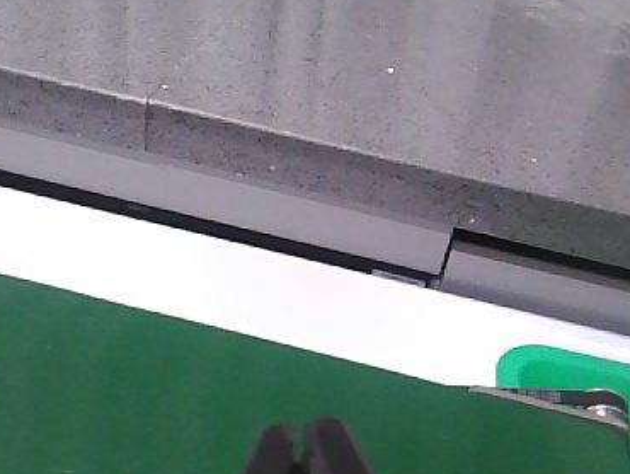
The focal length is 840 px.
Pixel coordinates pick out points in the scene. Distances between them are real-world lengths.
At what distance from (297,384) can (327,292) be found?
194mm

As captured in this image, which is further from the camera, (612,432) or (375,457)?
(612,432)

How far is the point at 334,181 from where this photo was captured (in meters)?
0.571

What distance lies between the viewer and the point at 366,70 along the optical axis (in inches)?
27.27

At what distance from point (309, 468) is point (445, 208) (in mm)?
483

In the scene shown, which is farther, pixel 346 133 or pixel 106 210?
pixel 106 210

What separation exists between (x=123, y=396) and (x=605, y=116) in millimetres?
492

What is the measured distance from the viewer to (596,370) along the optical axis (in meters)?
0.510

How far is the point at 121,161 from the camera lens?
597mm

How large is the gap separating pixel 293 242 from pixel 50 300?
0.237m

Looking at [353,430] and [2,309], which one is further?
[2,309]

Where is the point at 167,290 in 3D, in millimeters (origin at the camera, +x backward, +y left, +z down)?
(-550, 97, 35)

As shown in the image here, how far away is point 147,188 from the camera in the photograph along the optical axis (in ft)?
1.987

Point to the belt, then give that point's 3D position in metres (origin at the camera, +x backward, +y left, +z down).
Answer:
(19, 379), at (-0.363, 0.129, 0.062)

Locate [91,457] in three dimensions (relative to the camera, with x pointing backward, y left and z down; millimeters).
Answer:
(-333, 89, 88)

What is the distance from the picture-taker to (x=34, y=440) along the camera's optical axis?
0.335 meters

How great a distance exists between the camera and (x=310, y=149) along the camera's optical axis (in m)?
0.562

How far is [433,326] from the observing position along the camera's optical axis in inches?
22.40
